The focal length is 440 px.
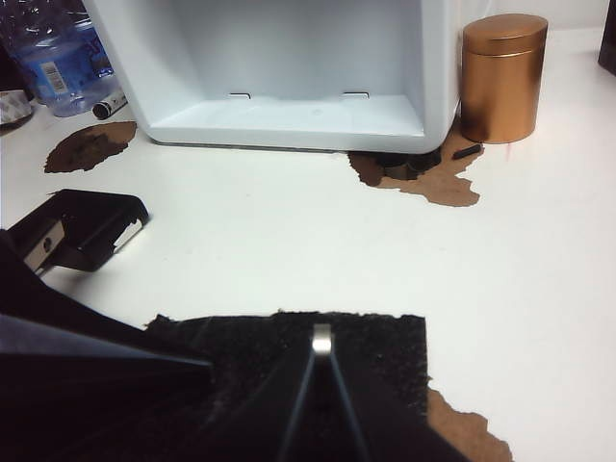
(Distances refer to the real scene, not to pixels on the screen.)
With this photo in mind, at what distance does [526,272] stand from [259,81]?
247 mm

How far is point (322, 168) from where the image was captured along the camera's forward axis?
0.292m

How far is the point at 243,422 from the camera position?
0.227 ft

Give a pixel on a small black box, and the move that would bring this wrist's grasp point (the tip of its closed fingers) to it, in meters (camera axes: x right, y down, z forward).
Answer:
(81, 232), offset (-0.122, -0.036, 0.152)

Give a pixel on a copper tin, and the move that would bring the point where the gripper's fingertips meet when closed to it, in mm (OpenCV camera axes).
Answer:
(502, 62), offset (115, -132, 151)

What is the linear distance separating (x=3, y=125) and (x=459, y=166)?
50.8 centimetres

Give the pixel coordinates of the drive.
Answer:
[322,338]

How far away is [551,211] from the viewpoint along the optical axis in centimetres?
21.8

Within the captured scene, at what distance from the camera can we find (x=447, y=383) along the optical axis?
0.518ft

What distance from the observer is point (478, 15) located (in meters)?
0.317

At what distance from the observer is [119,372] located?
124 mm

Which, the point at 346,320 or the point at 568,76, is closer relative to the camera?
the point at 346,320

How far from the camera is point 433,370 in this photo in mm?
163

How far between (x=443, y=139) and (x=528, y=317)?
0.427 feet

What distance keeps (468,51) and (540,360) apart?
179 mm

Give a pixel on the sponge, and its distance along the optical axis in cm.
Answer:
(366, 346), 13.4 cm

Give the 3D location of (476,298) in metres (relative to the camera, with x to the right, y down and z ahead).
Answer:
(0.069, 0.029, 0.185)

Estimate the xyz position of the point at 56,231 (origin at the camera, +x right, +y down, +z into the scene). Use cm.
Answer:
(-11.9, 0.1, 20.4)

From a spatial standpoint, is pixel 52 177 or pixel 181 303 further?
pixel 52 177

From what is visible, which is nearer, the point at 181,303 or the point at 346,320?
the point at 346,320

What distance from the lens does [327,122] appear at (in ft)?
0.997
